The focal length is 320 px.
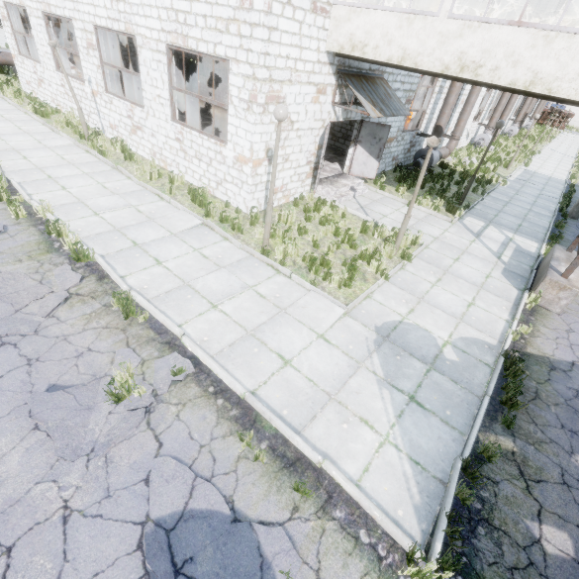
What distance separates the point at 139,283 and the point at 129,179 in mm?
5981

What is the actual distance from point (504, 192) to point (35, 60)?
2508cm

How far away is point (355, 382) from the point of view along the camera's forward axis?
559 centimetres

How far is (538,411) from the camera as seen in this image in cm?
567

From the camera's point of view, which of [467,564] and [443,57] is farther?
[443,57]

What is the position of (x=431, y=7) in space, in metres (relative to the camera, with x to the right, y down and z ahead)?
(5.55, -11.01, 12.40)

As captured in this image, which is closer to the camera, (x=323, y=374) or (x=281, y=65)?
(x=323, y=374)

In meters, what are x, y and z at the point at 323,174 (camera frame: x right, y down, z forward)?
(1.44, -4.84, 13.40)

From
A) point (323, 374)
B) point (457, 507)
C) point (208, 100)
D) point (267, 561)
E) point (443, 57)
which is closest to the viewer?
point (267, 561)

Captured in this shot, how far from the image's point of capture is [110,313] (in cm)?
606

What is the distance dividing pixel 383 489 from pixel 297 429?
1402mm

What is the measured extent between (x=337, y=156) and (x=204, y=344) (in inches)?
530

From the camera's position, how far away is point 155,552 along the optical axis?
3.40m

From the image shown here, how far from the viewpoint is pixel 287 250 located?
839 centimetres

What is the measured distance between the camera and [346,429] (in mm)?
4866

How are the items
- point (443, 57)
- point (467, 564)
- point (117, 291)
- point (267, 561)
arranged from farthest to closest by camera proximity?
point (443, 57)
point (117, 291)
point (467, 564)
point (267, 561)

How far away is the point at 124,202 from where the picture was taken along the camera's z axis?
377 inches

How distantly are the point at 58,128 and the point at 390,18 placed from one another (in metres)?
14.0

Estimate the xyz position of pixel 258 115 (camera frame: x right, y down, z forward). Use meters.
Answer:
(-0.82, -4.69, 8.60)

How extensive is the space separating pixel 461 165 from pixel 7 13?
2559 centimetres

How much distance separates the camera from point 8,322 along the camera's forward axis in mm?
5537

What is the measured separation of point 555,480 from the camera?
15.3ft

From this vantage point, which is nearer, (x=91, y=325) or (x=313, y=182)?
(x=91, y=325)
